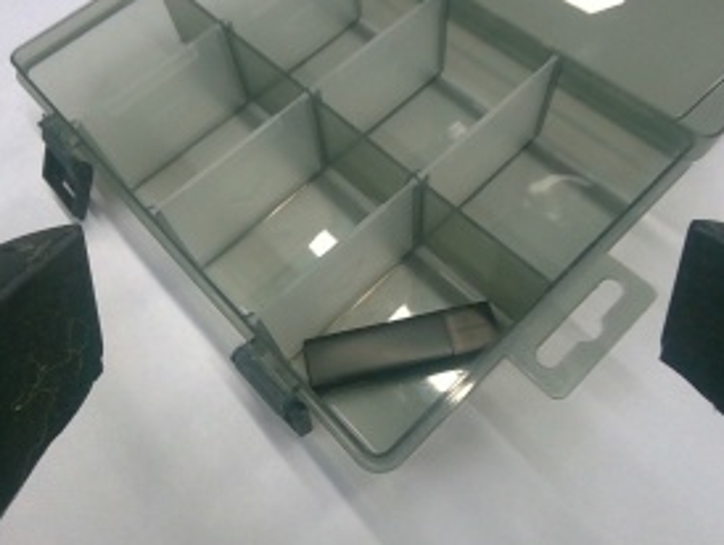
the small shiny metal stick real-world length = 6.0 cm
